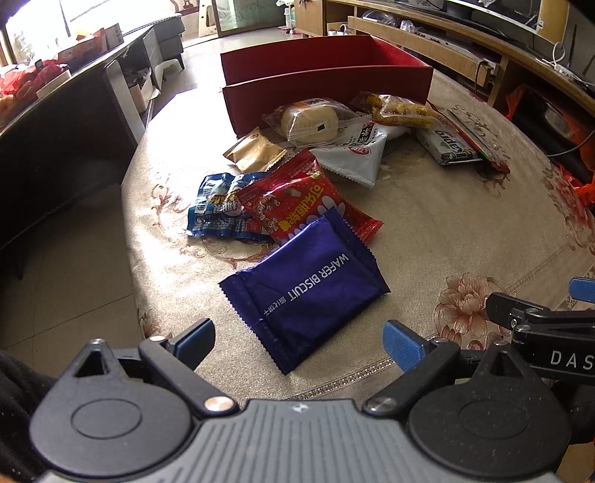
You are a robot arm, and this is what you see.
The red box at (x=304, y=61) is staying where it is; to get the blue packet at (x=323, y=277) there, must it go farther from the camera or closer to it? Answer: farther
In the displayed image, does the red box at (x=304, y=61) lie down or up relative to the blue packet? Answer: up
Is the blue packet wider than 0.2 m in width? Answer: No.
